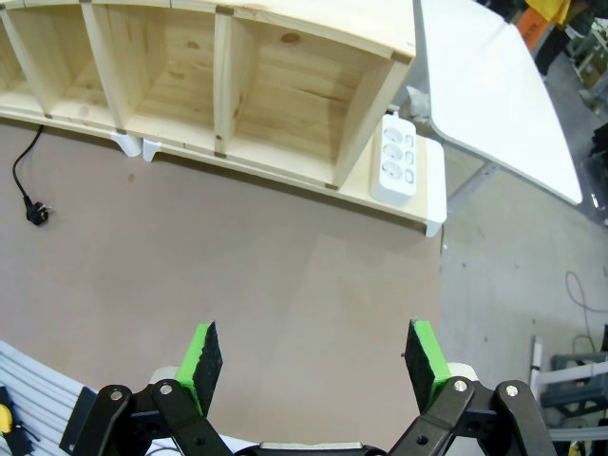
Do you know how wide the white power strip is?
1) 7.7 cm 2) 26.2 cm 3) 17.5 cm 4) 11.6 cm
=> 1) 7.7 cm
